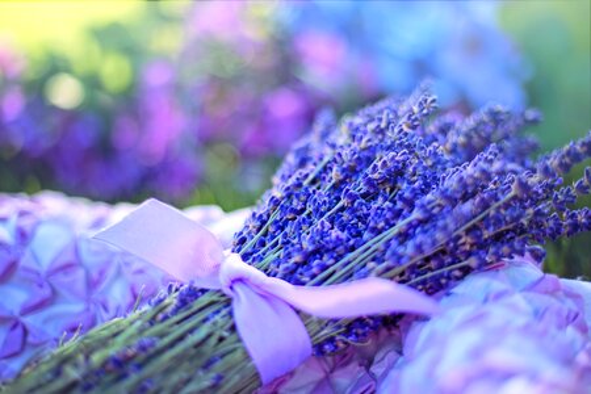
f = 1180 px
### Can you tell how far the ribbon knot at (254, 286) is from the camera? Tell me briefly.
It's 557 millimetres away.

